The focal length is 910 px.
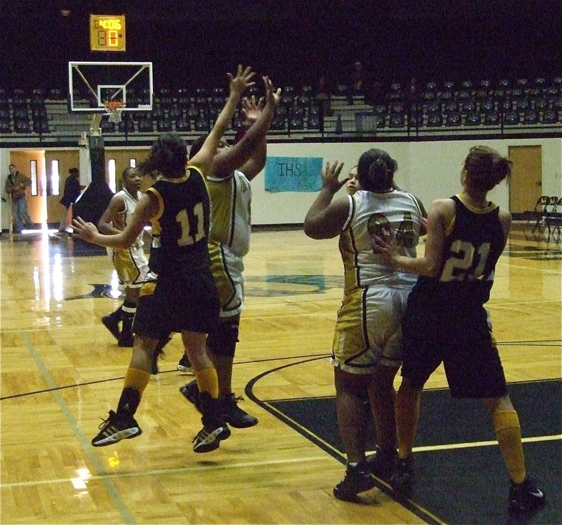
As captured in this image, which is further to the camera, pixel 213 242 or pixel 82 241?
pixel 82 241

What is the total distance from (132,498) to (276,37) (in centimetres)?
2570

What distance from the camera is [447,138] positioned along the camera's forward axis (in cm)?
2580

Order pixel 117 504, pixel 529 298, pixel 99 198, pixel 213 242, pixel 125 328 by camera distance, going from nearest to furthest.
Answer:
pixel 117 504 < pixel 213 242 < pixel 125 328 < pixel 529 298 < pixel 99 198

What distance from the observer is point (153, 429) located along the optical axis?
539 centimetres

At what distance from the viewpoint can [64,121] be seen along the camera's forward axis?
26281mm

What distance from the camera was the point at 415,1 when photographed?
90.1 feet

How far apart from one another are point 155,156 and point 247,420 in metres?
1.65

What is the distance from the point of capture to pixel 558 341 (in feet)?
26.5

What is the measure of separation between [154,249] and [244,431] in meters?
1.29

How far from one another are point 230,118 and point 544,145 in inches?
877

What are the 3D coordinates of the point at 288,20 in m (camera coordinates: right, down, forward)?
(0.24, -7.52, 28.16)

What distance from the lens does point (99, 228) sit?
7551 mm

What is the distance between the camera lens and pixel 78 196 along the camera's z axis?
22828mm

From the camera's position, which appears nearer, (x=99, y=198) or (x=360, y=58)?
(x=99, y=198)

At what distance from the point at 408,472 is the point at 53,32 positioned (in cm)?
2579

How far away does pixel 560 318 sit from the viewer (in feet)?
30.7

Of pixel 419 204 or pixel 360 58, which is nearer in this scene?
pixel 419 204

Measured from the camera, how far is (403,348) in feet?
13.6

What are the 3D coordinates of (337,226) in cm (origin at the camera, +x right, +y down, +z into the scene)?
(26, -16, 414)

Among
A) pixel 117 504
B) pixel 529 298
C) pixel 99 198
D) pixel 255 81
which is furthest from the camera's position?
pixel 255 81

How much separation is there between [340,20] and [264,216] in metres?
7.06

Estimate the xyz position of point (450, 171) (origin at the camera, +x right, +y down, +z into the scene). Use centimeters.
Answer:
(484, -262, 2594)
